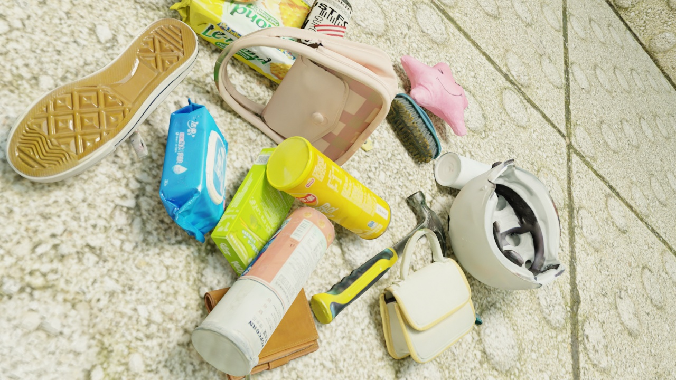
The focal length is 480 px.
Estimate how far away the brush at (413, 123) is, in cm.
92.3
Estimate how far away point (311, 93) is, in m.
0.628
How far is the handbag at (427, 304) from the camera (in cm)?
73.6
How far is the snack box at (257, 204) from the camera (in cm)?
62.5
